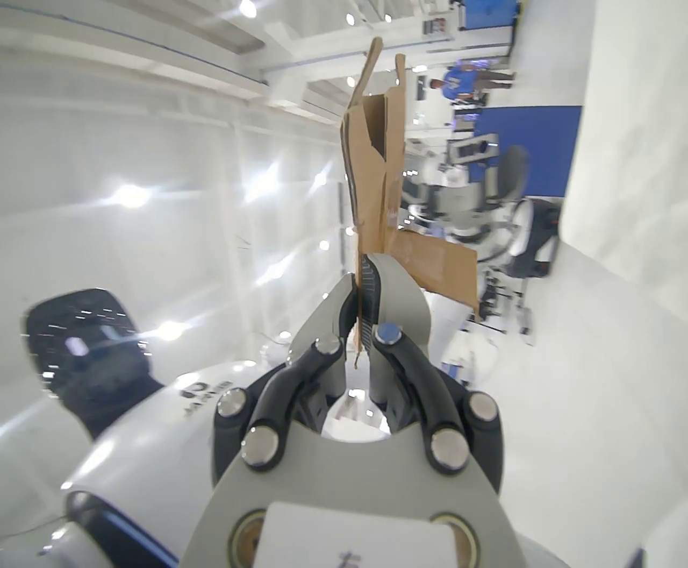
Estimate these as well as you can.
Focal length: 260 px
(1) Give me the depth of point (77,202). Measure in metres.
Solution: about 2.651 metres
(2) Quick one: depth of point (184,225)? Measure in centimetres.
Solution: about 367.5 centimetres
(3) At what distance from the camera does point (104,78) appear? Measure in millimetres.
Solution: about 2737 millimetres
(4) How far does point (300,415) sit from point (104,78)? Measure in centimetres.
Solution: about 448.0 centimetres
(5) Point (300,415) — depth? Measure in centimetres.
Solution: about 7.1 centimetres
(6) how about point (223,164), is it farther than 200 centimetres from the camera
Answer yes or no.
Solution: yes
